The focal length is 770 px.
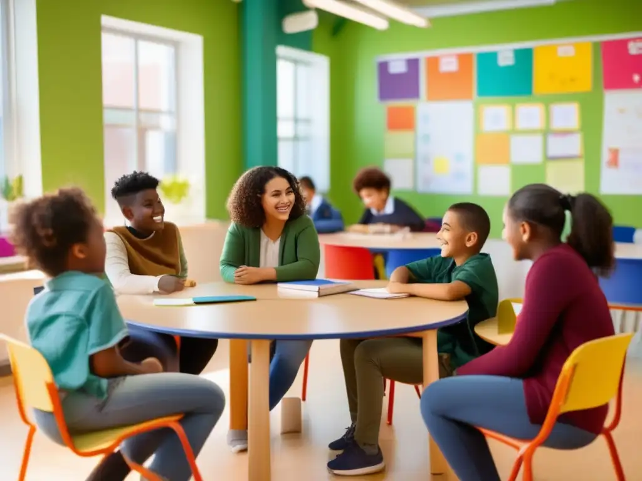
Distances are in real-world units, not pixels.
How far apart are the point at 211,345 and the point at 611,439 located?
155cm

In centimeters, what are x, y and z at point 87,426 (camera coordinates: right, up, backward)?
(-60, -47, -196)

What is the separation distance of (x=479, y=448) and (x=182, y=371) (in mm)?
1364

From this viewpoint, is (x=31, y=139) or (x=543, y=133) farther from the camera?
(x=543, y=133)

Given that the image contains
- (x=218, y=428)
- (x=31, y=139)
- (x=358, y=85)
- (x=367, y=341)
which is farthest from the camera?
(x=358, y=85)

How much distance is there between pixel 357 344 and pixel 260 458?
25.7 inches

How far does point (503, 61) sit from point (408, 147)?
120 centimetres

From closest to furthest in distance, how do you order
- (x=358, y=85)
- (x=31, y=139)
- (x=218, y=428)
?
(x=218, y=428) < (x=31, y=139) < (x=358, y=85)

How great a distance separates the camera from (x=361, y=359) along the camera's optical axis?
2699 millimetres

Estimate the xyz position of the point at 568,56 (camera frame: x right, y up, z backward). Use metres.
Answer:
(2.13, 1.58, -6.59)

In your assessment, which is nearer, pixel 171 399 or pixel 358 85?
pixel 171 399

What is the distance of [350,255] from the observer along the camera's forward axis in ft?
14.6

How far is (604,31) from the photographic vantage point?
6.45 m

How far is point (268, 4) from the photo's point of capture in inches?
244

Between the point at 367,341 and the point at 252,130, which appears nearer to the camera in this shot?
the point at 367,341

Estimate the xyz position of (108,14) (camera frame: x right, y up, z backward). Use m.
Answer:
(-1.41, 1.49, -5.07)

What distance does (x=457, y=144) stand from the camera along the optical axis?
7207 millimetres

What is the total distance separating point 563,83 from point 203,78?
3.10 metres

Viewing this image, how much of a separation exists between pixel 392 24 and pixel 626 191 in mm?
2717

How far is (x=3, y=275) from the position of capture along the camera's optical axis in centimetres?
413

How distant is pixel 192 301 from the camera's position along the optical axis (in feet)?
8.77

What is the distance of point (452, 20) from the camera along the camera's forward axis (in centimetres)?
711

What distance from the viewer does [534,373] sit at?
207cm
